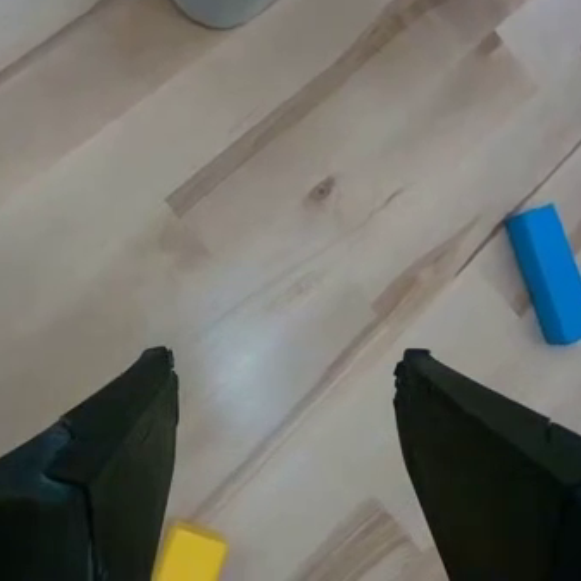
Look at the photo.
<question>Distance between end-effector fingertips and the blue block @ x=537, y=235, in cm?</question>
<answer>About 24.9 cm.</answer>
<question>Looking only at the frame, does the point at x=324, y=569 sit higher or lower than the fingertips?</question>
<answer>Lower.</answer>
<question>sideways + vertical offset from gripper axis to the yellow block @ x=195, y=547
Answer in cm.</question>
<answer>2.8 cm left and 13.6 cm down.</answer>
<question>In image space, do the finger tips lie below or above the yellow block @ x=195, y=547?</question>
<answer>Above.</answer>
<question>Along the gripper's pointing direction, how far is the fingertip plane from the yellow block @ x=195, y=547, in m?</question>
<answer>About 0.088 m.</answer>
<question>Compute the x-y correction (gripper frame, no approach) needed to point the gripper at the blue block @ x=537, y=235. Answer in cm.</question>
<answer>15.2 cm right and 2.7 cm down.</answer>
